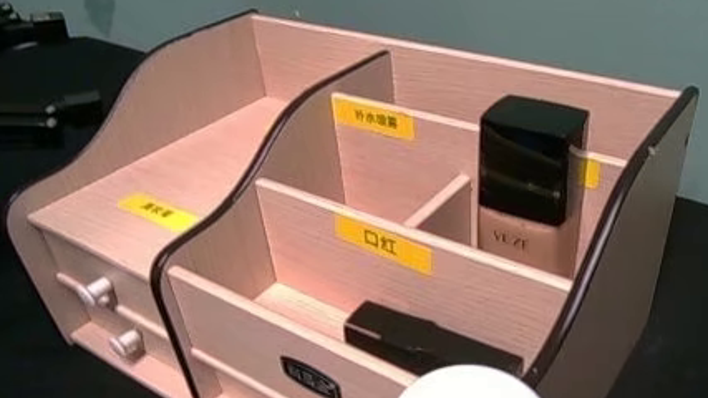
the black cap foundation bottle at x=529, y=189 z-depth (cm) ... 25.7
